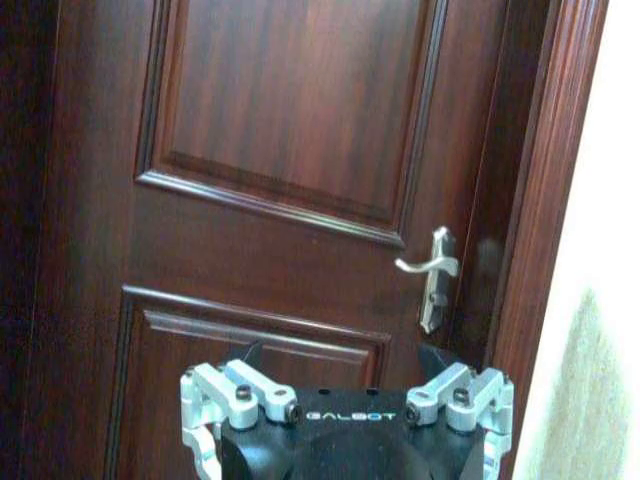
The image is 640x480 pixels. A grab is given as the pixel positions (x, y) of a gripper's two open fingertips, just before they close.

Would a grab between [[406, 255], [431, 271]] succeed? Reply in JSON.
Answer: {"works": false, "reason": "finger_hits_object"}

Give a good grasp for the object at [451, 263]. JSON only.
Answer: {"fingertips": [[417, 276], [419, 251]]}

